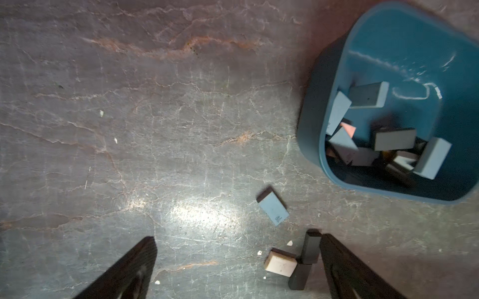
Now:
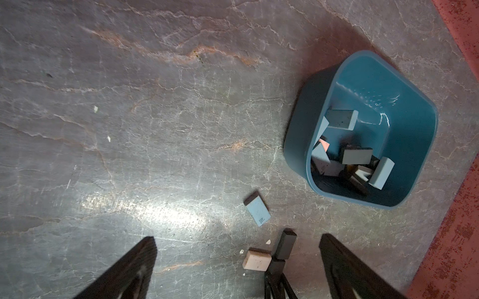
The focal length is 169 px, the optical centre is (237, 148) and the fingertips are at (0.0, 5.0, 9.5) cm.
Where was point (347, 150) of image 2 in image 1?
[379, 133]
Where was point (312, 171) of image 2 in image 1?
[336, 161]
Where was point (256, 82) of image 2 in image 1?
[257, 66]
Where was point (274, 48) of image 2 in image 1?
[276, 26]
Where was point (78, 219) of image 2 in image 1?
[97, 217]
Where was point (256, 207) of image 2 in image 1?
[270, 204]
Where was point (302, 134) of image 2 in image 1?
[312, 119]
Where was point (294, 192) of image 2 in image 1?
[316, 186]
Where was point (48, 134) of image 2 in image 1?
[65, 140]
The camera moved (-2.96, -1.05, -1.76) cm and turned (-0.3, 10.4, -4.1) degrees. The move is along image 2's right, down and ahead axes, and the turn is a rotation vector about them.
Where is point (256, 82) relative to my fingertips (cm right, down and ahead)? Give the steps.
Match in image 1: (257, 66)
Lens distortion: small
Without the rotation = (257, 66) rotated by (0.3, -10.4, 4.1) degrees = (232, 66)
Parallax in x = 232 - 256 = -24 px
Pixels from centre = 232 - 237 = -5 px
Depth = (focal length · move right - pixels from centre · move ahead) / parallax = (169 · (-2.96) - (-5) · (-1.76)) / (-24) = (-500.24 - 8.8) / (-24) = -509.04 / (-24) = 21.2 cm
Right of the camera ≈ 2.3 cm
Down from the camera ≈ -7.8 cm
From the fingertips = (right, down, depth) - fingertips = (2.3, -7.8, 21.2) - (0.0, 5.0, 9.5) = (2.3, -12.8, 11.7) cm
Between the fingers? no
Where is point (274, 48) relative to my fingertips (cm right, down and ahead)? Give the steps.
Match in image 1: (276, 26)
Lens distortion: small
Without the rotation = (276, 26) rotated by (0.3, -10.4, 4.1) degrees = (253, 30)
Parallax in x = 253 - 274 = -21 px
Pixels from centre = 253 - 237 = 16 px
Depth = (focal length · move right - pixels from centre · move ahead) / parallax = (169 · (-2.96) - 16 · (-1.76)) / (-21) = (-500.24 - (-28.16)) / (-21) = -472.08 / (-21) = 22.5 cm
Right of the camera ≈ 5.0 cm
Down from the camera ≈ -12.5 cm
From the fingertips = (right, down, depth) - fingertips = (5.0, -12.5, 22.5) - (0.0, 5.0, 9.5) = (5.0, -17.5, 13.0) cm
Between the fingers? no
